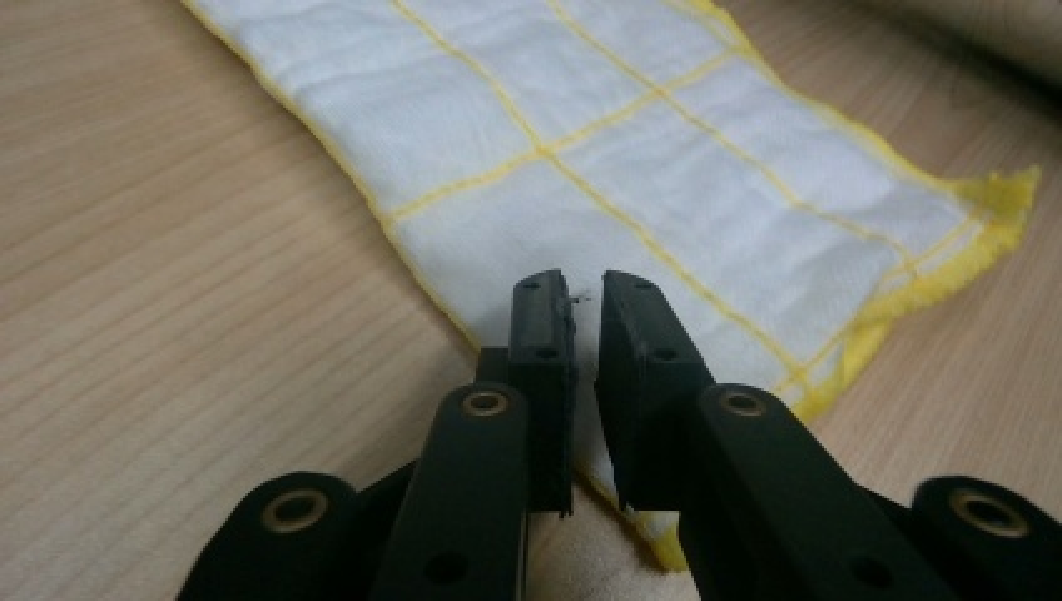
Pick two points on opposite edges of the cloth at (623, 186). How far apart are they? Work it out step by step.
Actual size ≈ 18.2 cm
Opposite edges: (316, 134), (1002, 252)
Size in the image = √((1002 − 316)² + (252 − 134)²) = 696 px
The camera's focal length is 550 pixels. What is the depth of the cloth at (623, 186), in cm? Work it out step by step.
Distance from the camera = focal length × actual size ÷ size in the image = 550 × 18.2 ÷ 696 = 14.4 cm
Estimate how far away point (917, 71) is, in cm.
20.3
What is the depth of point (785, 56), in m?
0.194
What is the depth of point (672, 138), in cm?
15.6
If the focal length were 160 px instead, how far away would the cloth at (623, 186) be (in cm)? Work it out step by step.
Distance from the camera = focal length × actual size ÷ size in the image = 160 × 18.2 ÷ 696 = 4.2 cm
